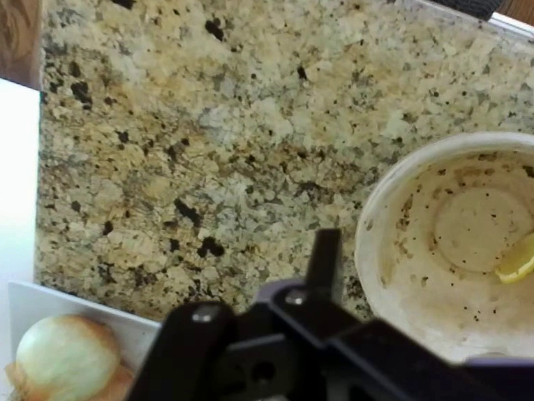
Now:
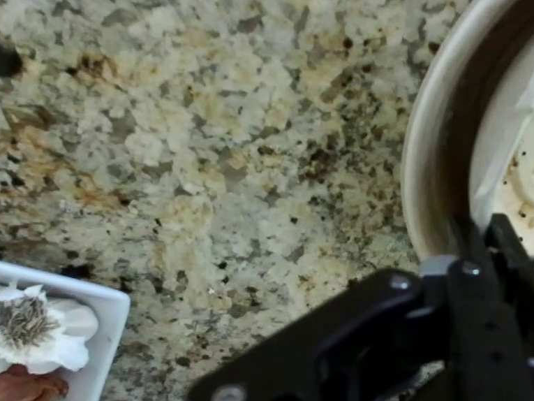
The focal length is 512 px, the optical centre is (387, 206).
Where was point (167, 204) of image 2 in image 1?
hidden
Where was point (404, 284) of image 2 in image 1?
on the gripper
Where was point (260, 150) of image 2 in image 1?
hidden
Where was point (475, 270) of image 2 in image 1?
on the gripper
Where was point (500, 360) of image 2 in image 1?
on the gripper
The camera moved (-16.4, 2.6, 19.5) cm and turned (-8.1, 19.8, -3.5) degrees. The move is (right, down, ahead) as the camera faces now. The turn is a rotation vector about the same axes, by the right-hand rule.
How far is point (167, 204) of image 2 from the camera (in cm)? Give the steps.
In image 1: hidden, so can't triangulate
Estimated depth ≈ 26.7 cm
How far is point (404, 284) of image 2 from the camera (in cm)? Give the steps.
In image 1: it moves with the camera, so can't triangulate
Estimated depth ≈ 11.9 cm
